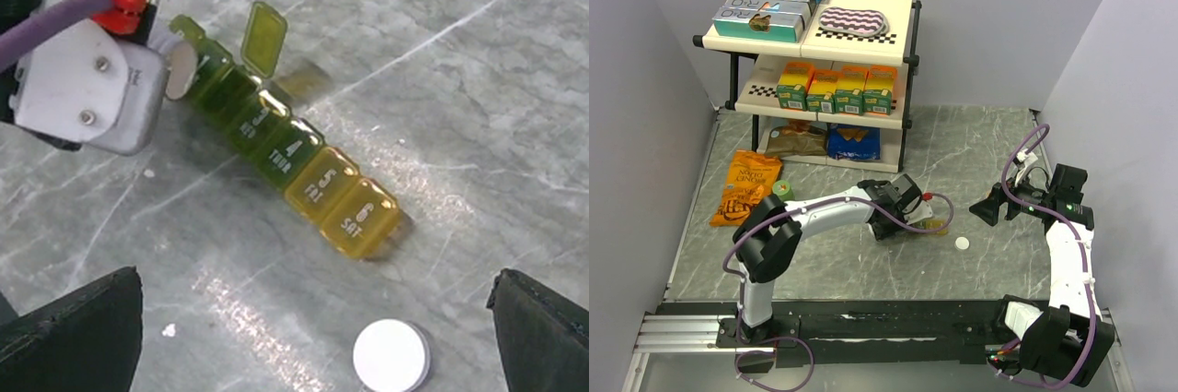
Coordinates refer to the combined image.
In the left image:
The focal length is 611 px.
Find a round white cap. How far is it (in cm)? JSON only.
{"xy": [391, 357], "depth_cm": 31.9}
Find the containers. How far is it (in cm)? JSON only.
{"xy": [286, 143], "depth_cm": 35.2}
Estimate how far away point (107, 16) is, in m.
0.21
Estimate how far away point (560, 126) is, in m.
0.33
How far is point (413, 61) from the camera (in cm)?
36.8
